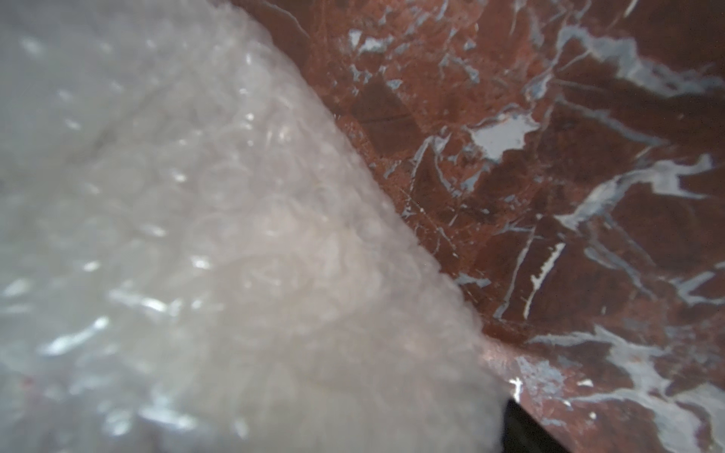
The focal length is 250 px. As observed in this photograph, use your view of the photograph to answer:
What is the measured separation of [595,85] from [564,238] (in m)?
0.050

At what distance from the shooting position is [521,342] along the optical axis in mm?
108

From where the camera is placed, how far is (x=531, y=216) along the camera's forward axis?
0.099 meters

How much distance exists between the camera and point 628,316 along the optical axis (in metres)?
0.095

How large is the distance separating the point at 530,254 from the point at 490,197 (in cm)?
2.6

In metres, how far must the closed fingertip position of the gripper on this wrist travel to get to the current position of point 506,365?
0.069

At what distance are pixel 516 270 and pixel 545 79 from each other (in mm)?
67

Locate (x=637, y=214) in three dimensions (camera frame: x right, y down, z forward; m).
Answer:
(0.100, -0.004, 0.089)

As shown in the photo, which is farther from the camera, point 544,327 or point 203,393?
point 544,327

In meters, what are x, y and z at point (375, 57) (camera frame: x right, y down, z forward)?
(0.009, -0.067, 0.107)

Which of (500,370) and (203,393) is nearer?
(203,393)

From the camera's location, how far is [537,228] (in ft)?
0.326

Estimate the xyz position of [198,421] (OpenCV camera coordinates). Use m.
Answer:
(-0.040, 0.047, 0.066)

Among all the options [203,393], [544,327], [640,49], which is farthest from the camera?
[544,327]

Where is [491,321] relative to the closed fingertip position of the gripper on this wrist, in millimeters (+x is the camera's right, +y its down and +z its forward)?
(59, -13, 15)

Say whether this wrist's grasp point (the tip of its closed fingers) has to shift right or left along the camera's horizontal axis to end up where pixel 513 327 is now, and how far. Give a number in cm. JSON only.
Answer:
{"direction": "right", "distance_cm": 6.7}

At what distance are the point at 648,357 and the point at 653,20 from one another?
0.355 feet

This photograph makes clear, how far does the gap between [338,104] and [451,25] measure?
0.170 feet

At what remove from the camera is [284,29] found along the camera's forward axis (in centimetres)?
11.7

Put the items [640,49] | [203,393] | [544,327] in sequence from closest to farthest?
1. [203,393]
2. [640,49]
3. [544,327]

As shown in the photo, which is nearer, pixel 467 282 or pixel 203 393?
pixel 203 393

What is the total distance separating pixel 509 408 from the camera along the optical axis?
70 mm

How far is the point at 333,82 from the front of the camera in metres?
0.115

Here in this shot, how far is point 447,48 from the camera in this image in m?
0.099

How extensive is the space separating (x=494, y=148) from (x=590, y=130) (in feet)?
0.098

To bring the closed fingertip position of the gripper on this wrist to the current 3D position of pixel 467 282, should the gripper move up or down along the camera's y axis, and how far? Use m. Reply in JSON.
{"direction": "up", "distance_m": 0.028}

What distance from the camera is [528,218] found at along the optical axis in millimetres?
100
